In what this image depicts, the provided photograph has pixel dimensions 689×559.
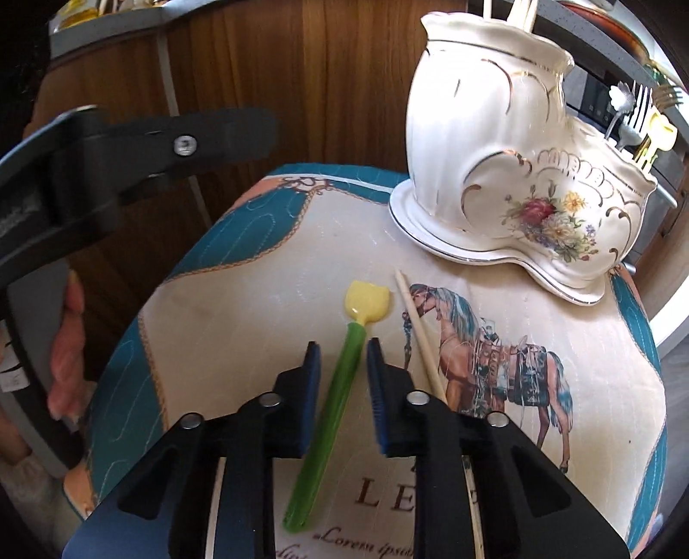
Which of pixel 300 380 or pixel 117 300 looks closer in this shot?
pixel 300 380

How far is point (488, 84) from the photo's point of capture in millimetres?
75

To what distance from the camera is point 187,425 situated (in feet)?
0.199

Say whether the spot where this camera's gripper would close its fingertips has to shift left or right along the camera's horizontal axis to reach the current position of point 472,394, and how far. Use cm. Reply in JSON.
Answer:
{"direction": "right", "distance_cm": 6.2}

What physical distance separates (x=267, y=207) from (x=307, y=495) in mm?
195

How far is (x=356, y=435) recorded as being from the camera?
104mm

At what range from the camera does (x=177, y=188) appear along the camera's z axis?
413 mm

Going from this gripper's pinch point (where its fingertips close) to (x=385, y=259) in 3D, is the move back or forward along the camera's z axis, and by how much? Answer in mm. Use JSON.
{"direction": "forward", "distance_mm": 41}

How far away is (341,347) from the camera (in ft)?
0.428

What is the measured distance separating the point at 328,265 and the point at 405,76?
0.299 metres

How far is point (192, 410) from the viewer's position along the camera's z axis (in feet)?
0.345

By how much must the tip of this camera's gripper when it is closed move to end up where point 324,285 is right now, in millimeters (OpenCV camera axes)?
(-14, -36, 27)

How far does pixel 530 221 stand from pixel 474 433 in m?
0.116

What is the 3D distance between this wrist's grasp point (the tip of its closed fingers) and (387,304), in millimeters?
38

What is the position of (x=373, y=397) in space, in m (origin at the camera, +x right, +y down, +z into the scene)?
(0.010, 0.040, 0.088)

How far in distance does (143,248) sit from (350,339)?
438 mm

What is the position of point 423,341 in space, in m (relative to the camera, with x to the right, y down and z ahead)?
(0.041, 0.030, 0.133)

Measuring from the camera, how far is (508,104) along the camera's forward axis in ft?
0.249

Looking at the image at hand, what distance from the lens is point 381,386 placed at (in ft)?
0.282

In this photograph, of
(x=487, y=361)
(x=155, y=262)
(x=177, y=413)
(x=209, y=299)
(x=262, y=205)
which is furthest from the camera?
(x=155, y=262)

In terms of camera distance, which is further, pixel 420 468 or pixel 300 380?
pixel 300 380

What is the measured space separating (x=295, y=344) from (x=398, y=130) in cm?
34.1

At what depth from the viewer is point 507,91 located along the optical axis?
0.073 metres

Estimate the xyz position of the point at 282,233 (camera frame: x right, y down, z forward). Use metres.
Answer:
(-0.045, -0.036, 0.184)

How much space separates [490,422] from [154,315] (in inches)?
7.18

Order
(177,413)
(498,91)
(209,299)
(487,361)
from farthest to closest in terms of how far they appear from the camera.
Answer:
(209,299)
(487,361)
(177,413)
(498,91)

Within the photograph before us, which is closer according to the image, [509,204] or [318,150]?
[509,204]
